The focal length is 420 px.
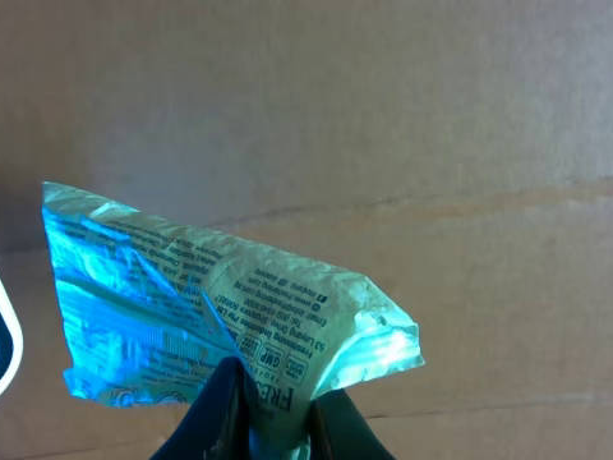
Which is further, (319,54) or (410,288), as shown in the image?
(410,288)

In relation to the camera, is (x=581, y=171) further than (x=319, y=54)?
Yes

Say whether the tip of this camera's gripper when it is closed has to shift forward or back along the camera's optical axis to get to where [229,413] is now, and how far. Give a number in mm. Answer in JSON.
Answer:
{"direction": "back", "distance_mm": 27}

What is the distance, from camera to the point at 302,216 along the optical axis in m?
0.21

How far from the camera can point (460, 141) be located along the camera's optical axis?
19.5 cm

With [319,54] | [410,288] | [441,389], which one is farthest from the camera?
[441,389]

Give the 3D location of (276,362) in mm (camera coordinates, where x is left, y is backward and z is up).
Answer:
(6, -80, -26)

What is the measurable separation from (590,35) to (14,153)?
268 mm

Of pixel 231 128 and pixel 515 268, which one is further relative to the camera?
pixel 515 268

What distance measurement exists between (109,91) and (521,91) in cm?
18.6

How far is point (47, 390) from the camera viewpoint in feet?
0.80

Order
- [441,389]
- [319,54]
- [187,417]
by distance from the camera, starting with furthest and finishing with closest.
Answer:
[441,389] → [319,54] → [187,417]

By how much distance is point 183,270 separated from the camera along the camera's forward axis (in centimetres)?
10.0

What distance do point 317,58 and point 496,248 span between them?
0.13 metres

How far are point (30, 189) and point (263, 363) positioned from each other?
181mm

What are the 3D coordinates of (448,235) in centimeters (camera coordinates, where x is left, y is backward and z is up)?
(-7.1, -21.2, -0.3)

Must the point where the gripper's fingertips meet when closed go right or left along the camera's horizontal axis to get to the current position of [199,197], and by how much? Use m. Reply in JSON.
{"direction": "left", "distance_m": 0.048}

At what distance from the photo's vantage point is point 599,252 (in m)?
0.22

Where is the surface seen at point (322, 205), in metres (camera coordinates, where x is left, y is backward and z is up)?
(-0.008, -0.205, 0.012)

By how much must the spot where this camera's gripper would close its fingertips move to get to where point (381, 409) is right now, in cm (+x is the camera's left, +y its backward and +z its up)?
(-5.0, -15.7, -7.4)

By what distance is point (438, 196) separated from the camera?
20.5cm

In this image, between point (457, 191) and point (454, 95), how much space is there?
4.5 cm

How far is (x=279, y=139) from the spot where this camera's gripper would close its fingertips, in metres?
0.12

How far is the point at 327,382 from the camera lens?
0.08 meters

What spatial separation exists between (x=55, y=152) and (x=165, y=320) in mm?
137

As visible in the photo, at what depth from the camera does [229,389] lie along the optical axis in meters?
0.07

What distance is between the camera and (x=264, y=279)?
91 millimetres
